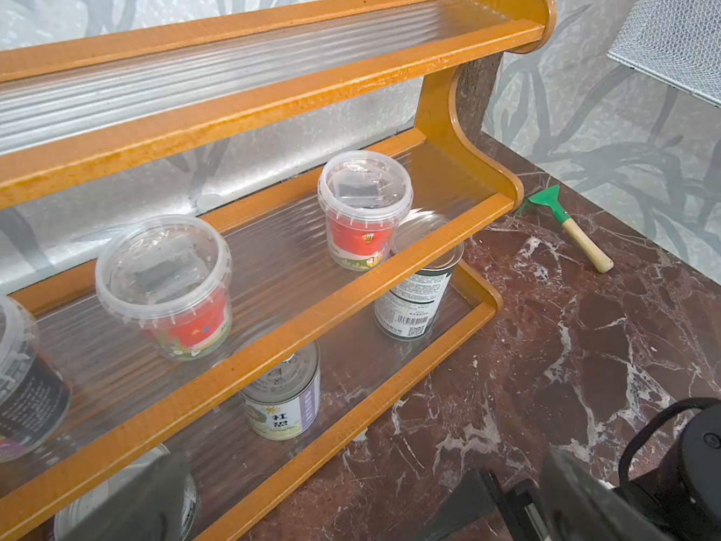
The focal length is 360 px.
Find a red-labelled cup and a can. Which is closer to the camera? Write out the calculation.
Red-labelled cup: pixel (363, 182), depth ≈ 27.1 cm
Can: pixel (406, 308), depth ≈ 37.2 cm
Compare the depths: 27.1 < 37.2
Closer: red-labelled cup
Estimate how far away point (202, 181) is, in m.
0.553
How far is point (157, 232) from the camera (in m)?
0.217
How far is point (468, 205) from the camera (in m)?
0.365
